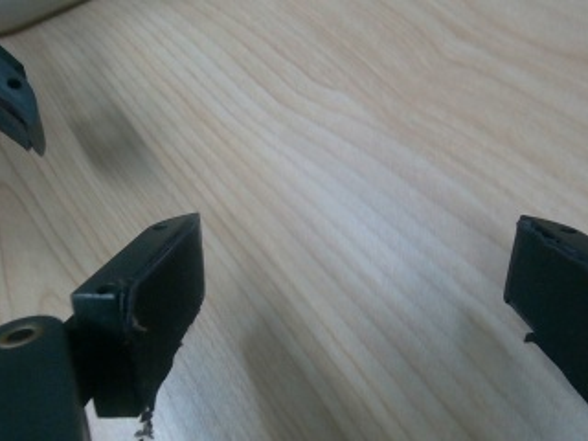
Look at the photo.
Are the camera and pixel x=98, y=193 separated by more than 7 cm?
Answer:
Yes.
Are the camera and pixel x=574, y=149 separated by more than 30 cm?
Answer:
No.
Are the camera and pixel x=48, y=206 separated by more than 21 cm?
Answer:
No.
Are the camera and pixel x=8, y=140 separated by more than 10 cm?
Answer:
Yes.
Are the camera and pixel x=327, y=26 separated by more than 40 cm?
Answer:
No.
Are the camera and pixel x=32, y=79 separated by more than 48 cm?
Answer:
No.
